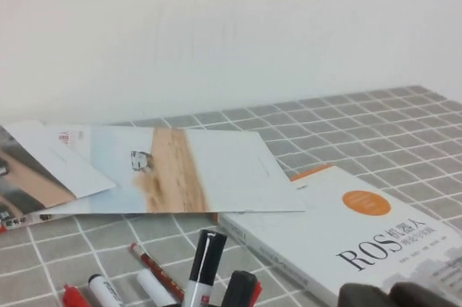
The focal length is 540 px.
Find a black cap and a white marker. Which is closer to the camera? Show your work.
Black cap: at (212, 242), depth ~ 31.4 cm
White marker: at (148, 282), depth ~ 47.4 cm
Comparison: 31.4 < 47.4
Closer: black cap
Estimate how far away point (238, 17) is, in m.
0.761
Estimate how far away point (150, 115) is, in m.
0.788
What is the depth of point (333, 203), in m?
0.596
